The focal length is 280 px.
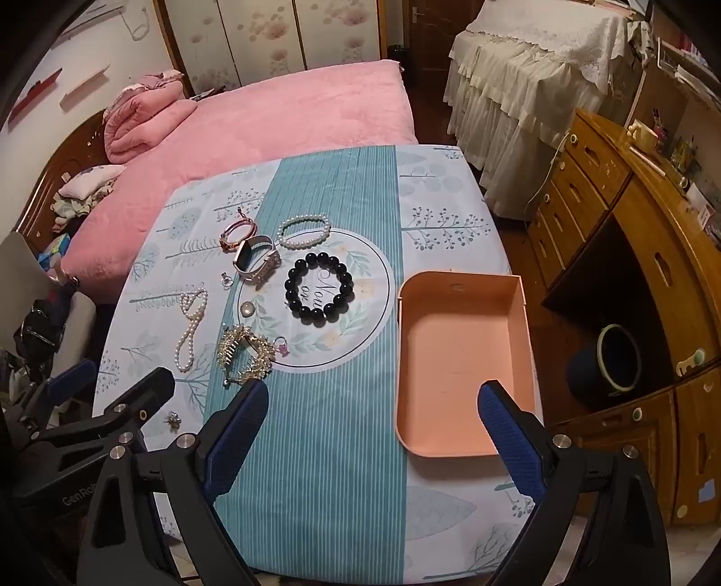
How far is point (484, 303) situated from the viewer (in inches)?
11.82

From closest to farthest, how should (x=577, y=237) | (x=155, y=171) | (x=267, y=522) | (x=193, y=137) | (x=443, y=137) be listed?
(x=267, y=522) → (x=577, y=237) → (x=155, y=171) → (x=193, y=137) → (x=443, y=137)

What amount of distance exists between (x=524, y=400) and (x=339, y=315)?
218 mm

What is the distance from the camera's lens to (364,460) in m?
0.239

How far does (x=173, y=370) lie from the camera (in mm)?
293

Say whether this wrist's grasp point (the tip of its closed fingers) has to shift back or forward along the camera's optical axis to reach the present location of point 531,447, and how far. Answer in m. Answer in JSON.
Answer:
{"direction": "back", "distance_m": 0.061}

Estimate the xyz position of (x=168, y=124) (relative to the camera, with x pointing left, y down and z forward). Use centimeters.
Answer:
(136.6, -125.0, 115.1)

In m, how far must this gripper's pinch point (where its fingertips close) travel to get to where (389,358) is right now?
0.158

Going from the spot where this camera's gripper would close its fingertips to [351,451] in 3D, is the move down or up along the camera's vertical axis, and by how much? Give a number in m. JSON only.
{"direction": "down", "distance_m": 0.100}

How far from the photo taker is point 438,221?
373 mm

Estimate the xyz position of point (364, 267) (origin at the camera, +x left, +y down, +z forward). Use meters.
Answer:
(0.010, -0.054, 0.343)

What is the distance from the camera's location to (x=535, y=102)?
2.167 feet

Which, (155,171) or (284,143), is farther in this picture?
(155,171)

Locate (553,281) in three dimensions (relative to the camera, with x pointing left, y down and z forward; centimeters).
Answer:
(-71.1, -11.4, 91.8)

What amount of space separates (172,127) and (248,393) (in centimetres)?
212.1

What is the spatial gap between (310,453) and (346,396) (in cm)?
7.0

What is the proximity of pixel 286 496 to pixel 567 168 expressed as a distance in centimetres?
114.0

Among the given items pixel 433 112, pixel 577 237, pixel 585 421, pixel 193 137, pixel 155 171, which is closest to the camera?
pixel 585 421

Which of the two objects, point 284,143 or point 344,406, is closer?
point 344,406

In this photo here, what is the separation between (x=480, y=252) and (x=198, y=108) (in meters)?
2.249

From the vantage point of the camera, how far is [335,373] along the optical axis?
0.927 feet

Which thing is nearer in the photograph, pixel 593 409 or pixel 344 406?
pixel 344 406

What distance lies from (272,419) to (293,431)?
2.7cm

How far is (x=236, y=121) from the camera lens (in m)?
0.978

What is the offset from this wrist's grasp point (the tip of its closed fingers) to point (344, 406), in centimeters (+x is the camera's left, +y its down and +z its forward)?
(2.9, 6.0, 13.6)

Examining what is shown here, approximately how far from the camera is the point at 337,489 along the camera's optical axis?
226 millimetres

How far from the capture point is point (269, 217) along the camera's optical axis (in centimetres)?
40.4
